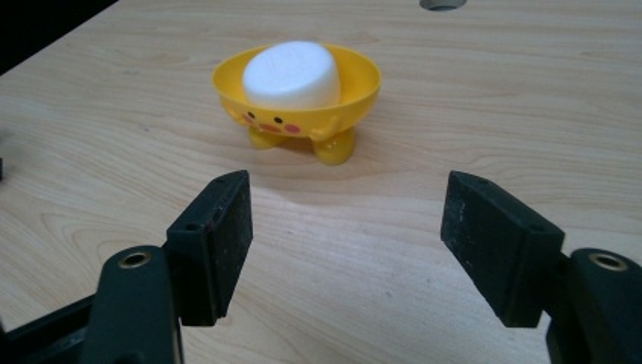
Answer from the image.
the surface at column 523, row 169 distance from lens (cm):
20.8
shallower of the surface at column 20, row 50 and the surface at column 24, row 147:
surface at column 24, row 147
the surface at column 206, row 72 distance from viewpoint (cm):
36.0
